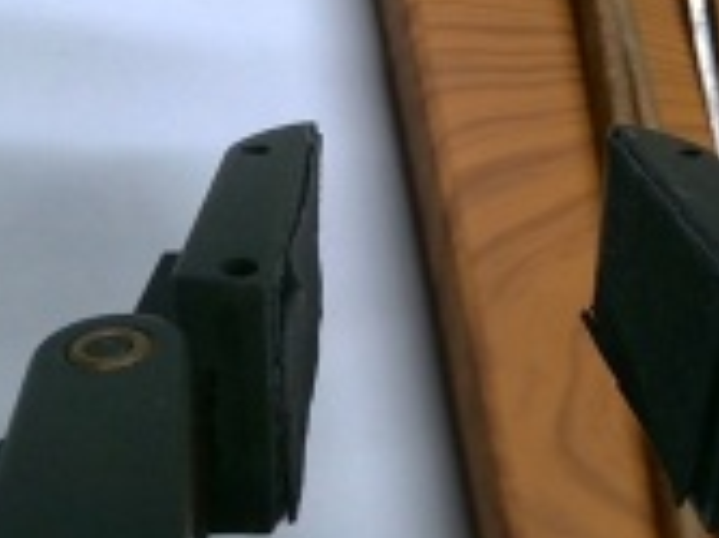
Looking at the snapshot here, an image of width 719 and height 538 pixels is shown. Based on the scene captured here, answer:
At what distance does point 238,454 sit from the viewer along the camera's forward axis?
0.082 m

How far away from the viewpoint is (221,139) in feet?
0.484

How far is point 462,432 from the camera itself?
15.4 centimetres

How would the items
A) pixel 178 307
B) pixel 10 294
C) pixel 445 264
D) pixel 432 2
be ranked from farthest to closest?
pixel 432 2, pixel 445 264, pixel 10 294, pixel 178 307

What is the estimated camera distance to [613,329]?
10.5 cm

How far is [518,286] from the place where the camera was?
16.1 cm

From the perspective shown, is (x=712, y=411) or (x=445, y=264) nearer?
(x=712, y=411)

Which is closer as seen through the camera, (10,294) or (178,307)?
(178,307)

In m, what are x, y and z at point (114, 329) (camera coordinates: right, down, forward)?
(-0.019, 0.005, 0.076)

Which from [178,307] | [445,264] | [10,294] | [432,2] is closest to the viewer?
[178,307]

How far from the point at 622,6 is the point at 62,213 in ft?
0.423

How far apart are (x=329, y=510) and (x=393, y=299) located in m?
0.036

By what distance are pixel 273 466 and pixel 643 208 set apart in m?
0.044

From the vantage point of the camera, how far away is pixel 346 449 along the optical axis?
0.143 meters

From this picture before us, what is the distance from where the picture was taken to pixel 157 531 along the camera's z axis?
5.6 centimetres

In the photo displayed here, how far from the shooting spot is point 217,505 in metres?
0.084

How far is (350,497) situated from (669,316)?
0.068 m

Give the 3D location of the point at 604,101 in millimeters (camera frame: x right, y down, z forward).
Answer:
(50, -34, 185)

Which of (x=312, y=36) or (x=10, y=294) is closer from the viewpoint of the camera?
(x=10, y=294)

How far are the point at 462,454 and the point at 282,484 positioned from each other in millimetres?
74

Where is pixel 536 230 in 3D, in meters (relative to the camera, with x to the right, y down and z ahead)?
(0.032, -0.007, 0.168)

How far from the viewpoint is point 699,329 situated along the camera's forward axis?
3.19 inches

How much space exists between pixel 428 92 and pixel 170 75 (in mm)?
42
